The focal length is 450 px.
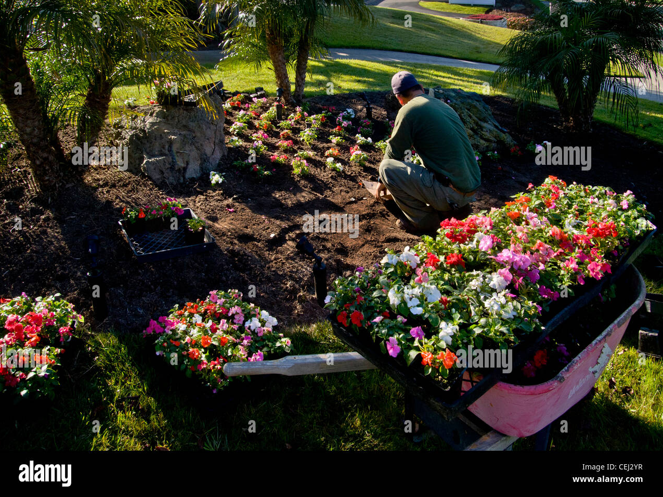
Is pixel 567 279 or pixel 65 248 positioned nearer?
pixel 567 279

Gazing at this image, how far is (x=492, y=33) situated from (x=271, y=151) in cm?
2069

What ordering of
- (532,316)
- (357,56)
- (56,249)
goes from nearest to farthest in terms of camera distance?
1. (532,316)
2. (56,249)
3. (357,56)

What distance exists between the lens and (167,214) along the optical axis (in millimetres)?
4704

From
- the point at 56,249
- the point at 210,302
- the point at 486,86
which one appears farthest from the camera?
the point at 486,86

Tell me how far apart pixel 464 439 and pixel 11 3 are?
519 centimetres

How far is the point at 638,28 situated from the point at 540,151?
250 centimetres

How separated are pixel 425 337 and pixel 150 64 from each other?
424cm

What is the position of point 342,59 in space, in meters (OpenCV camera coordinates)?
(0.38, -6.30, 15.06)

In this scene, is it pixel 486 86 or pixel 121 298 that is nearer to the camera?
pixel 121 298

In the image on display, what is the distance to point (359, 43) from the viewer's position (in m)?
17.5

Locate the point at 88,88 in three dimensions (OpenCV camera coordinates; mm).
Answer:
(-2756, -1817, 5109)

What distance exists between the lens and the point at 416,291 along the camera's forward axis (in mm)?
2606

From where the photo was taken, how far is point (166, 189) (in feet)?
18.3

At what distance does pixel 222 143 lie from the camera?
21.0ft

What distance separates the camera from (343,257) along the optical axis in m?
4.90

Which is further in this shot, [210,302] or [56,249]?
[56,249]

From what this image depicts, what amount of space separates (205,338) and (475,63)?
53.3 ft

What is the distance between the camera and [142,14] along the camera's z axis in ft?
17.2

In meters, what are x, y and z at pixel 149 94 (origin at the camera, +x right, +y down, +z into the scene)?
(-3.49, -2.95, 8.66)

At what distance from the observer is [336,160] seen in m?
6.88

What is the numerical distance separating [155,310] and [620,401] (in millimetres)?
3823

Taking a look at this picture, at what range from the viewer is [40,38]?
485 cm
